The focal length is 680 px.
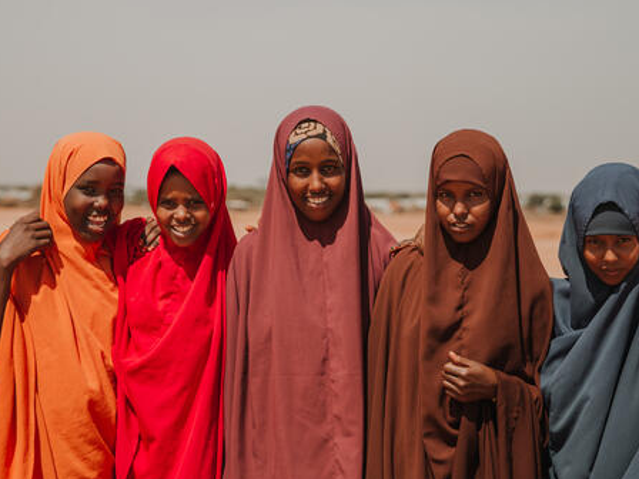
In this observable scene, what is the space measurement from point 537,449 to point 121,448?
1631mm

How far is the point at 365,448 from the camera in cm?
262

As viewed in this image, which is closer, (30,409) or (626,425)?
(626,425)

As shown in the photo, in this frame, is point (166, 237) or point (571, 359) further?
point (166, 237)

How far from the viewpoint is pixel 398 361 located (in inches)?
100

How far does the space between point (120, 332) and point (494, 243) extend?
1562 mm

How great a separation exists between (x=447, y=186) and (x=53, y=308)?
169cm

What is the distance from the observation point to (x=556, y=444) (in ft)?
8.16

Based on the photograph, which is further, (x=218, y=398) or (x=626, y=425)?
(x=218, y=398)

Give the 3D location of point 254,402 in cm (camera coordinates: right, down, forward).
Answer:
(-25, 64, 270)

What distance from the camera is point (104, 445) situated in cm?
282

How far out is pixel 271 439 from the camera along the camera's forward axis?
8.73ft

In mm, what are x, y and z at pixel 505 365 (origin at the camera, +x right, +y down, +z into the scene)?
(674, 457, 2437)

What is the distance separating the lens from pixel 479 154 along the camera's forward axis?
2409 millimetres

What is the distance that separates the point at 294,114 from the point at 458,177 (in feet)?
2.47

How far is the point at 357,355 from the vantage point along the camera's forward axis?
2606 mm

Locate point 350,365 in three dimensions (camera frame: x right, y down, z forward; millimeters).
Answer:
(119, 483, 2602)

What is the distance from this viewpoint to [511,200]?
248 centimetres

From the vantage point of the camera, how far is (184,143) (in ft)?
9.35

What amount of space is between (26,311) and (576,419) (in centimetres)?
223

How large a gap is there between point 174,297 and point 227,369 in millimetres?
378
